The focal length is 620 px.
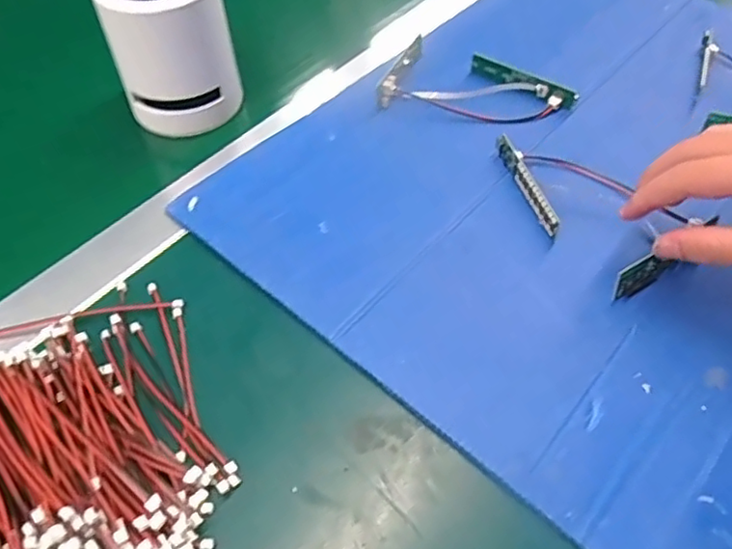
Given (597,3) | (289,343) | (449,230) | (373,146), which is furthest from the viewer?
(597,3)

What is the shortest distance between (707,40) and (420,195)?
0.940 ft

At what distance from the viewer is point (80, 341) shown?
0.316 metres

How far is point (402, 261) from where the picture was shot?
360 millimetres

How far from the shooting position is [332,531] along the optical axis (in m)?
0.275

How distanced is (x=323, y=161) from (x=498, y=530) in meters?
0.246

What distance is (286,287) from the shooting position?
35.1cm

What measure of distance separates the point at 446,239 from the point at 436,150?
7.5cm

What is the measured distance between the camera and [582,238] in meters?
0.367

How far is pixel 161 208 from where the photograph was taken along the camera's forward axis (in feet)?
1.288

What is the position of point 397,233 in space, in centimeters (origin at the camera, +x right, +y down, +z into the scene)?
(1.9, -2.5, 37.3)

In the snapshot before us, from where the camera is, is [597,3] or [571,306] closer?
[571,306]

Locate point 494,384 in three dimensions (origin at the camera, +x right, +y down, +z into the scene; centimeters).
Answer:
(6.5, 5.6, 31.1)

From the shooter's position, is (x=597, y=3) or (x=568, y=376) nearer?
(x=568, y=376)

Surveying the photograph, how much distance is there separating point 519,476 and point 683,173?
17.1cm

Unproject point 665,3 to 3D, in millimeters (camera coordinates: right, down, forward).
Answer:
(261, -236, 524)

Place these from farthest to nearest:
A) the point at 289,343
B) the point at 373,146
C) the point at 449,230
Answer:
the point at 373,146 > the point at 449,230 > the point at 289,343

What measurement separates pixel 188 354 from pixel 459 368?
0.143m

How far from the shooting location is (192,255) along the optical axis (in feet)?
1.205

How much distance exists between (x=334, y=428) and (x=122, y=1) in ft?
0.929

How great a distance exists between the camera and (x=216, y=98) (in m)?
0.432

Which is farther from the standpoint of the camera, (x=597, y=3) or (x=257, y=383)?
(x=597, y=3)

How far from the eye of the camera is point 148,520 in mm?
257
